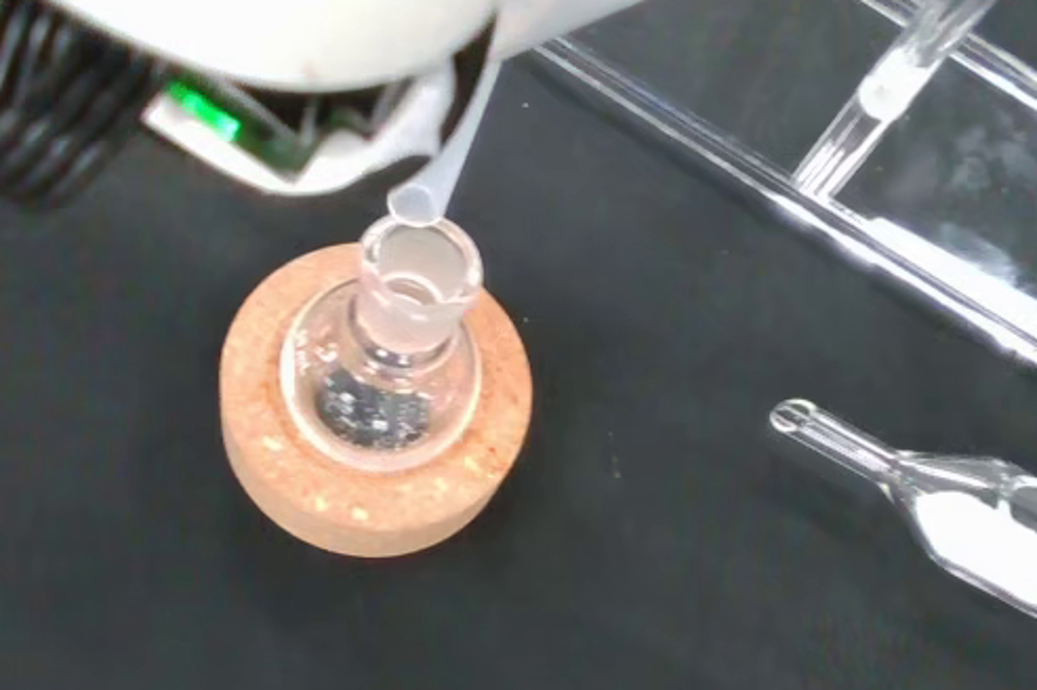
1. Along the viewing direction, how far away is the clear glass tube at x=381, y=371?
roughly 300 mm
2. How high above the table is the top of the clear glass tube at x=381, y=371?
roughly 91 mm
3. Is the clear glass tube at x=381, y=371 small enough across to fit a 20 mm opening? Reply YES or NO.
NO
